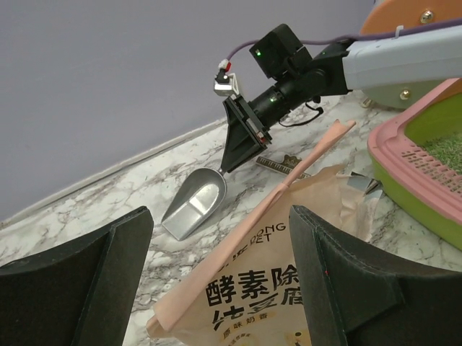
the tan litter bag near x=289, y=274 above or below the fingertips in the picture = below
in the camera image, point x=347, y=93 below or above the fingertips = above
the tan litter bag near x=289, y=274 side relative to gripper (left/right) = right
